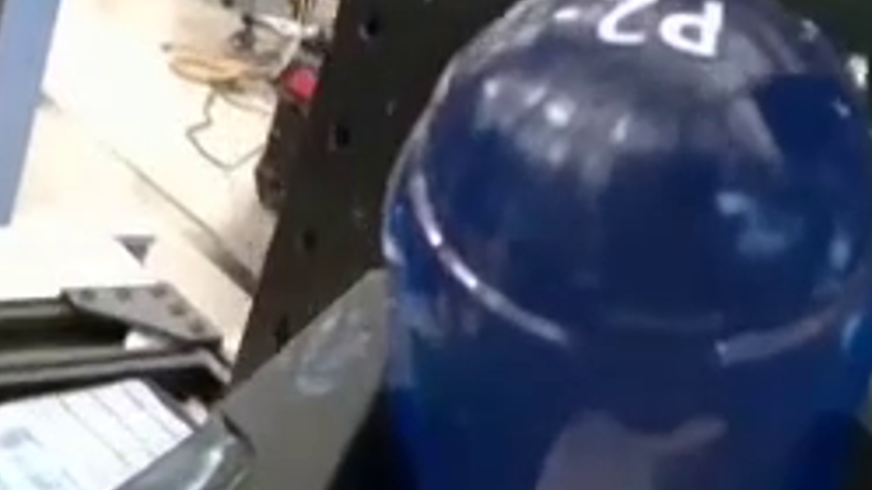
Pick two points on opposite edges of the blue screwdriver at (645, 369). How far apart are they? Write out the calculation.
Physical size ≈ 3.1 cm
Edge pixels: (390, 369), (870, 369)
Size in the image = 870 − 390 = 480 px
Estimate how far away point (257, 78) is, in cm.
365.7
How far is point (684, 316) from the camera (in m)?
0.065
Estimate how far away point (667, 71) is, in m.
0.066
